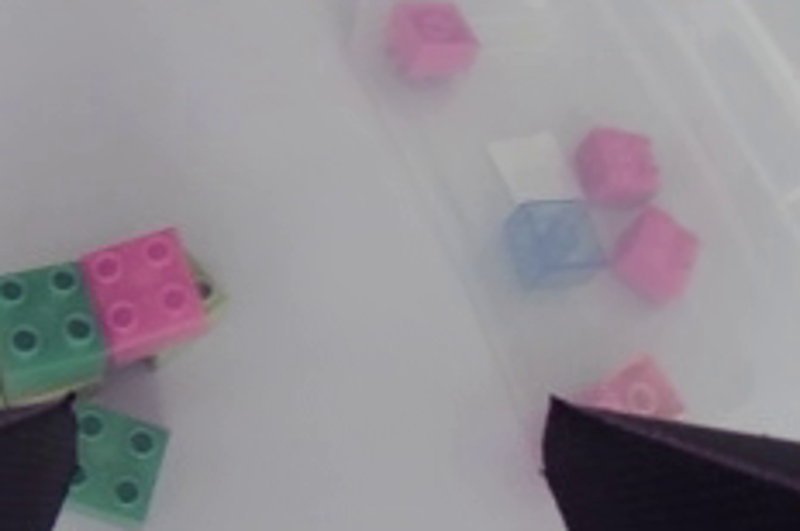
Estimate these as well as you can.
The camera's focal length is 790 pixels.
Prompt: Any idea how wide the pink brick @ (x=139, y=281) is?
Response: 3 centimeters

